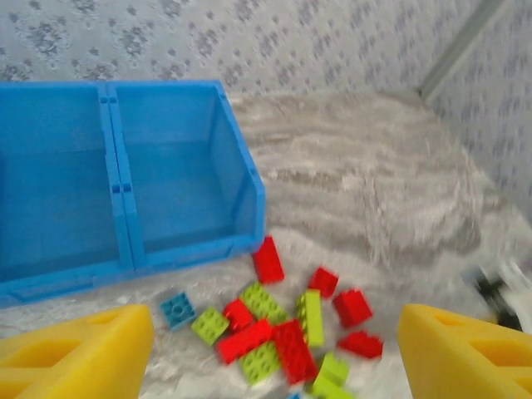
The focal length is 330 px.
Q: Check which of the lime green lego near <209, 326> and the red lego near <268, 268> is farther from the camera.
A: The red lego is the farther one.
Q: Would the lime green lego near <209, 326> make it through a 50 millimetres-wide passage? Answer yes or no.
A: Yes
